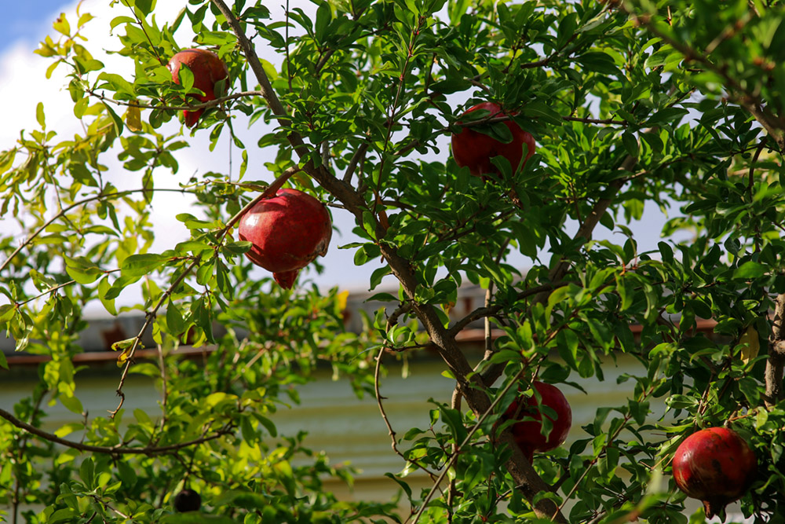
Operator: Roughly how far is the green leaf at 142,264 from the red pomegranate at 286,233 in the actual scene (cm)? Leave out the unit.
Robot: 13.9
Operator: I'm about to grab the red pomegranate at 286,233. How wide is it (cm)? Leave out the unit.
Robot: 8.6
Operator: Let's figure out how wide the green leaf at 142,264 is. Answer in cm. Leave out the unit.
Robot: 2.0
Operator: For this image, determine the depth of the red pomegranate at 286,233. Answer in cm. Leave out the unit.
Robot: 107.5
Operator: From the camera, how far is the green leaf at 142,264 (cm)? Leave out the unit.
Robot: 103.4
